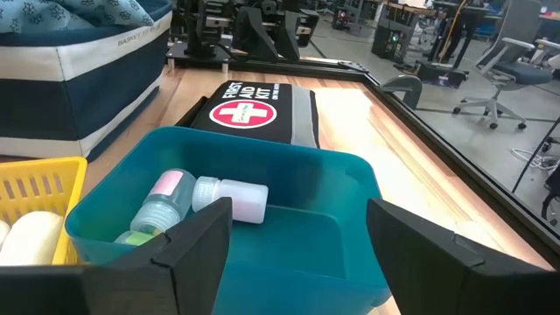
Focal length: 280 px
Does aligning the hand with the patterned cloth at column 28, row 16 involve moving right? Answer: No.
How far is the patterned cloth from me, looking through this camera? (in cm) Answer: 19.9 cm.
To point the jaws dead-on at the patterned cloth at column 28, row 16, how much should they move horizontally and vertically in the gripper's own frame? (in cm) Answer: Left by 18.7 cm, then up by 8.0 cm.
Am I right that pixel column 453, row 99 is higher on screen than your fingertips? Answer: Yes.
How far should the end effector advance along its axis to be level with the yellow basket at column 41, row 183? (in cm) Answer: 8.7 cm.
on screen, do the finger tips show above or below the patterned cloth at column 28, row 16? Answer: Below.
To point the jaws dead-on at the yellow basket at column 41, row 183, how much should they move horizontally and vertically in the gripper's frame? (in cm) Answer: Left by 18.0 cm, then down by 3.2 cm.
